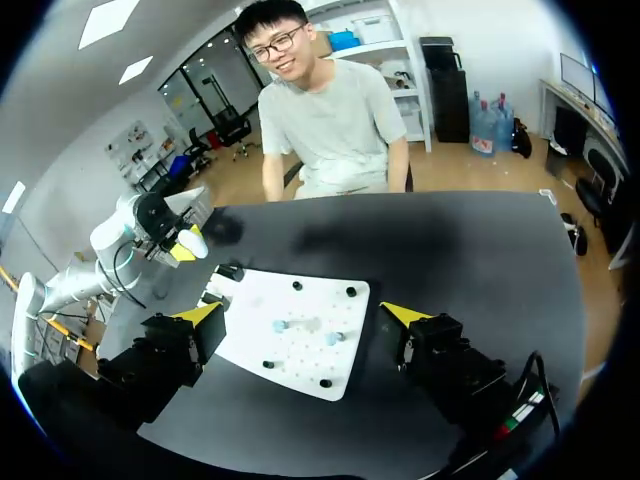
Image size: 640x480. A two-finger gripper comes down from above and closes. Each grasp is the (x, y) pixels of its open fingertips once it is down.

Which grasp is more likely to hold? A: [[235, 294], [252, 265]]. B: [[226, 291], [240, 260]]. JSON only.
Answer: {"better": "B", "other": "slips"}

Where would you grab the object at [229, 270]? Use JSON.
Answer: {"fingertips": [[222, 288], [238, 261]]}

